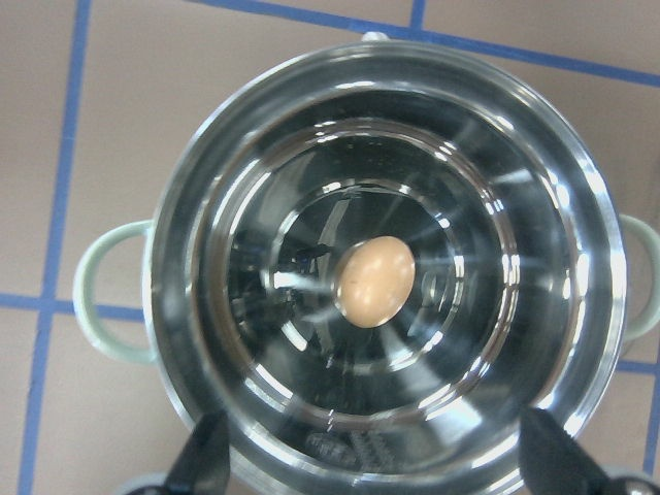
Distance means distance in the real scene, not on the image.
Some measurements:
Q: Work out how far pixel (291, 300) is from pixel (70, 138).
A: 224 mm
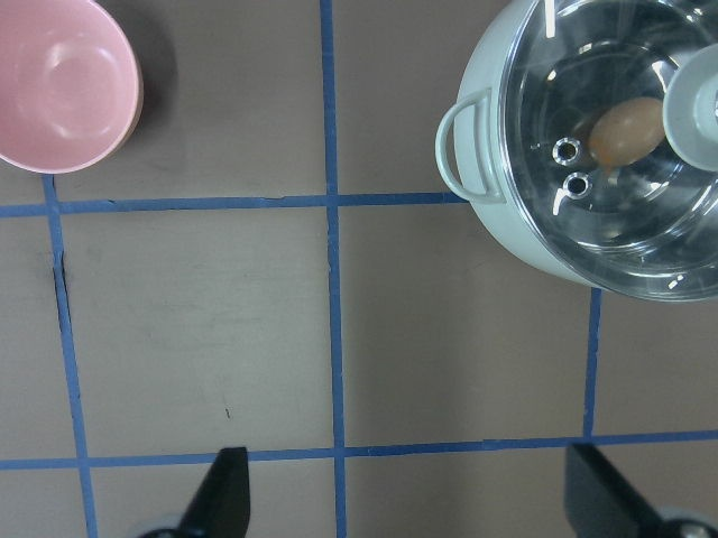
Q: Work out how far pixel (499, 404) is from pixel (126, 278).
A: 358 mm
